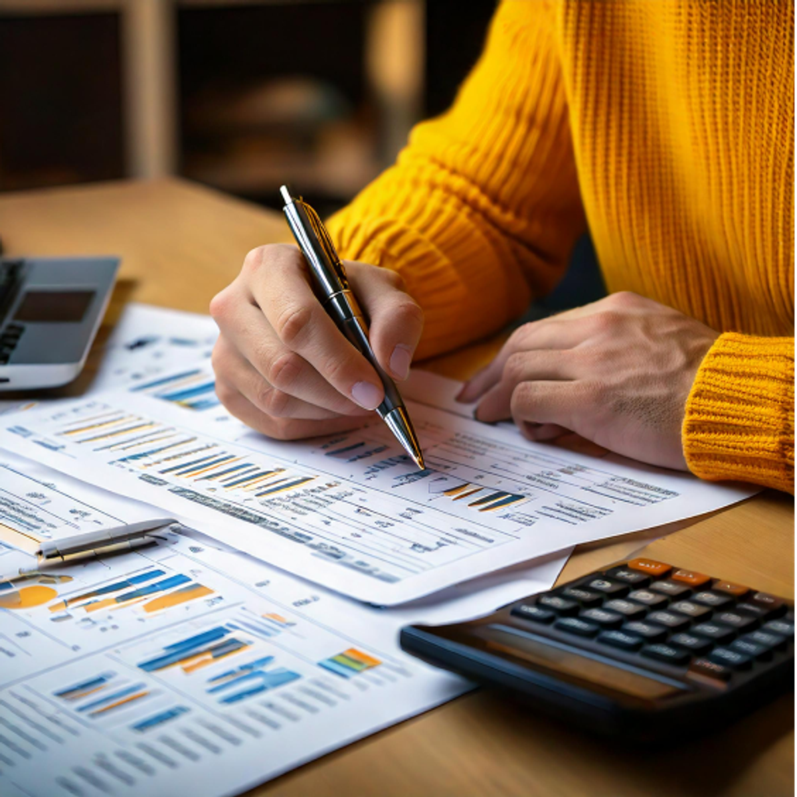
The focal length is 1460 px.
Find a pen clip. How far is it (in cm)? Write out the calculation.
Position in the image: (324, 242)
Edges: (300, 198), (348, 289)
Size in the image = sqrt((348 - 300)**2 + (289 - 198)**2) = 103 px
Real size ~ 4.2 cm
Depth = focal length * real size / size in the image = 1460 * 4.2 / 103 = 59.5 cm
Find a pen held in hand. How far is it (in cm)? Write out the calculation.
Position in the image: (347, 312)
Edges: (284, 186), (423, 467)
Size in the image = sqrt((423 - 284)**2 + (467 - 186)**2) = 313 px
Real size ~ 12.5 cm
Depth = focal length * real size / size in the image = 1460 * 12.5 / 313 = 58.3 cm
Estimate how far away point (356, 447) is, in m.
0.587
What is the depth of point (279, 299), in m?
0.574
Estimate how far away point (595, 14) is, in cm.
71.1
